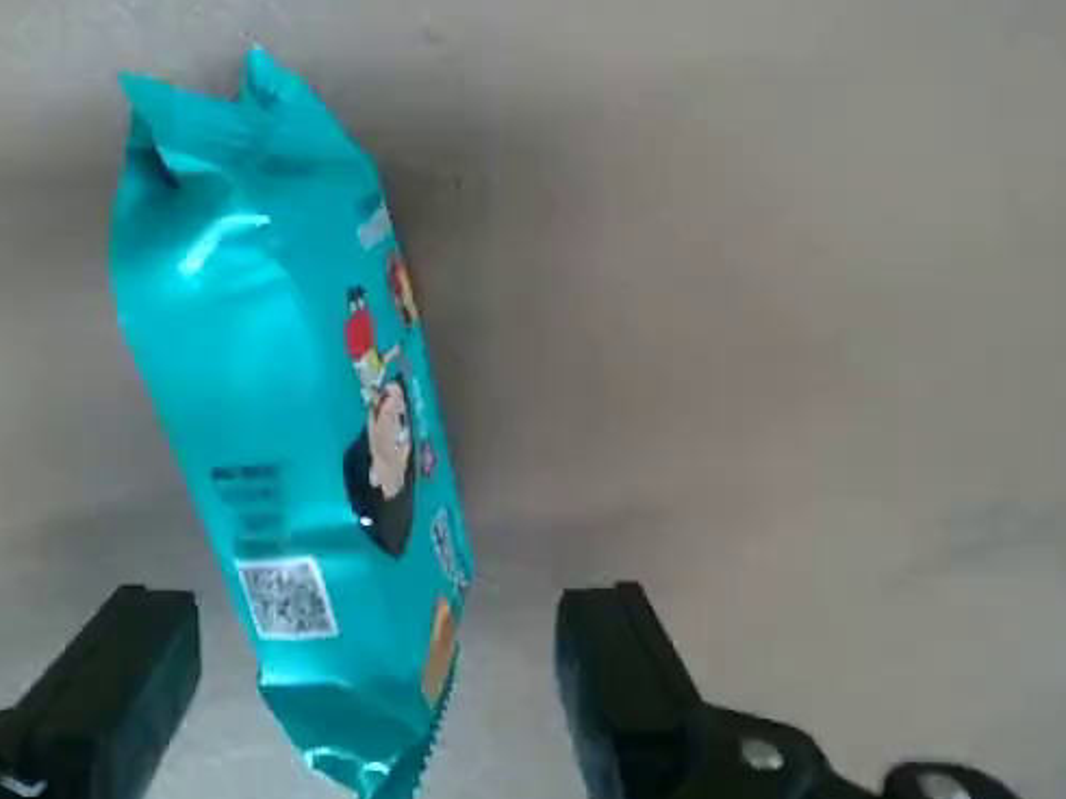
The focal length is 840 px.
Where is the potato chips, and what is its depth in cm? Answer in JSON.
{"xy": [289, 439], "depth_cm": 12.6}
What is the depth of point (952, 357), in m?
0.198
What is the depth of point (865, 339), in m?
0.193
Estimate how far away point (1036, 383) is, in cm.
20.5
